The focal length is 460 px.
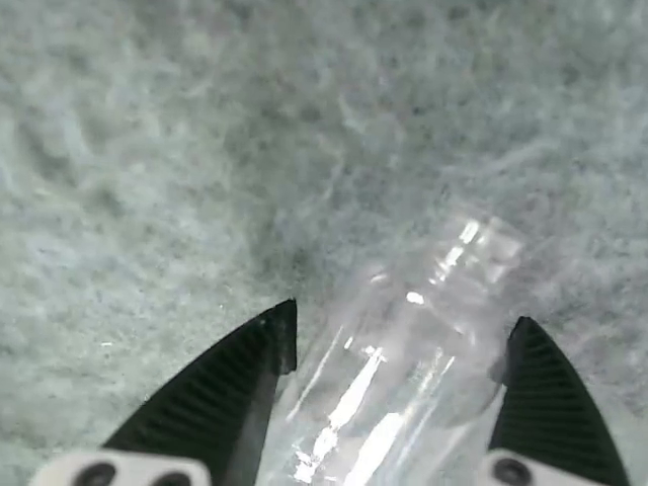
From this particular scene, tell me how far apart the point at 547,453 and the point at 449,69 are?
0.078 meters

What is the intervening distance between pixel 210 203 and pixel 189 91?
26 mm

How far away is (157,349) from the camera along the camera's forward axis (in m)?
0.129

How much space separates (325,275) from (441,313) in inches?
1.41

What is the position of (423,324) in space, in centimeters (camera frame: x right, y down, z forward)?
(2.6, 2.3, 13.1)

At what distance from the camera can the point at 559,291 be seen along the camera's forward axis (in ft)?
0.420

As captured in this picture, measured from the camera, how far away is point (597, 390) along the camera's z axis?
0.483 ft

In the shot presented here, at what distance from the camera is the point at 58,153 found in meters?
0.101

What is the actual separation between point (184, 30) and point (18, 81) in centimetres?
3.6

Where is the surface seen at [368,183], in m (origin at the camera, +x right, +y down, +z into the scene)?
(0.008, -0.015, 0.110)

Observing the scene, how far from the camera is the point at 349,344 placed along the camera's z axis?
13.2cm

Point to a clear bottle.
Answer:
(446, 272)

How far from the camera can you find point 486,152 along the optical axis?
0.108 metres

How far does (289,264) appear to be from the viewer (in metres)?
0.119

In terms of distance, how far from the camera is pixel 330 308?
0.127m

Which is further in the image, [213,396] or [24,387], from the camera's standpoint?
[24,387]
